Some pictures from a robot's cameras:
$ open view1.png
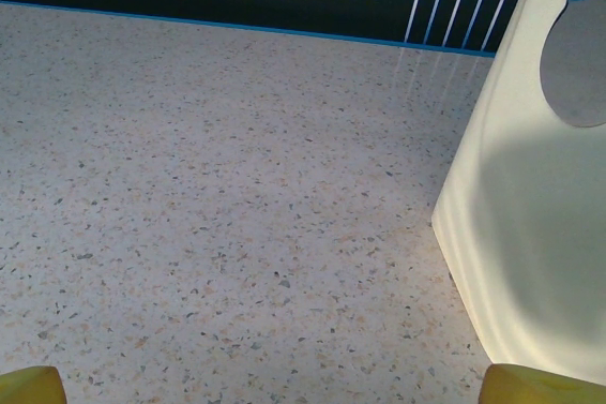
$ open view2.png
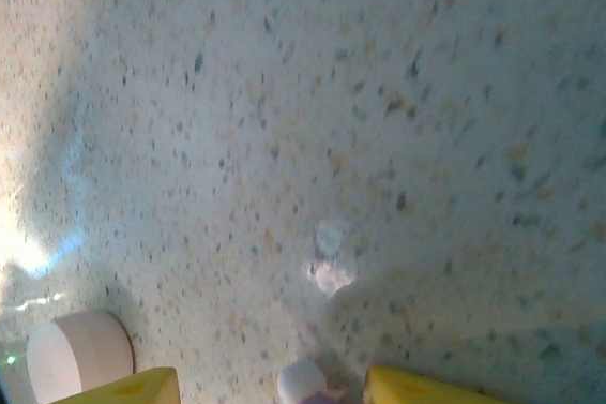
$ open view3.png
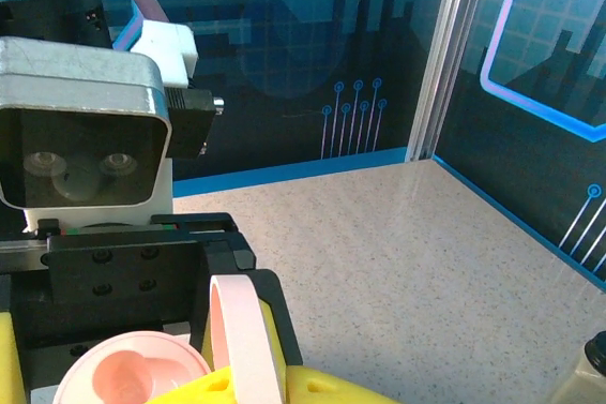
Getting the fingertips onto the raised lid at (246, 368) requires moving five millimetres left, sixteen millimetres up and ten millimetres back.
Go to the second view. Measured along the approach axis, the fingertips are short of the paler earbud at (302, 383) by five millimetres.
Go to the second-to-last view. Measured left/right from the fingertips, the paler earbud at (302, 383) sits seven millimetres right.
